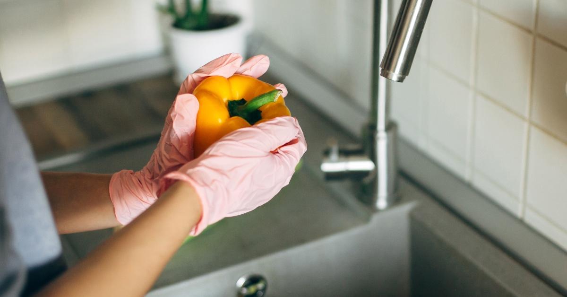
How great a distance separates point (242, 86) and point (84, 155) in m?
0.53

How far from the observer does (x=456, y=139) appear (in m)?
0.96

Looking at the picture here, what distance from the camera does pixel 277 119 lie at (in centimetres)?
67

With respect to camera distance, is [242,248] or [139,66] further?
[139,66]

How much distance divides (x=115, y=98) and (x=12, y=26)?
272mm

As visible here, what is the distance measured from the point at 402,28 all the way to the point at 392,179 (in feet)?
1.13

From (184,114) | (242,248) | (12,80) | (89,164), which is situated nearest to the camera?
(184,114)

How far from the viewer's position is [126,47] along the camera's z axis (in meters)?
1.47

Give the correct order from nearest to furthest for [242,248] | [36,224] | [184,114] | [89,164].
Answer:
[36,224], [184,114], [242,248], [89,164]

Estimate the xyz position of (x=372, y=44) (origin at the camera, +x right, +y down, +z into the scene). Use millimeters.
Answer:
(131, -153, 893)

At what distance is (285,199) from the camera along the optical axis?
3.42 feet

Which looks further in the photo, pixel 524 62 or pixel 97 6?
pixel 97 6

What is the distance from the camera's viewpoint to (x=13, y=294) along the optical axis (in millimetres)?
462

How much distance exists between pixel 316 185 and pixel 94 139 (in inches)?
18.2

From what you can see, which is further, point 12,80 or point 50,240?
point 12,80

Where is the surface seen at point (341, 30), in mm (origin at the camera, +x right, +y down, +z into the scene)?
(114, -233, 1201)

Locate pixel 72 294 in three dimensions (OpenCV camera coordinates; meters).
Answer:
(-0.18, 0.12, 0.52)

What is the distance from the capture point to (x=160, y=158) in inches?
29.0

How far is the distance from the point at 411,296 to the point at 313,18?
61 cm

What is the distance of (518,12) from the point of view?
0.78 meters

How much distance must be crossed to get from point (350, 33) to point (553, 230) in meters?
0.54

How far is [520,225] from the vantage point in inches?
34.1

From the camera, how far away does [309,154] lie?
3.72 ft
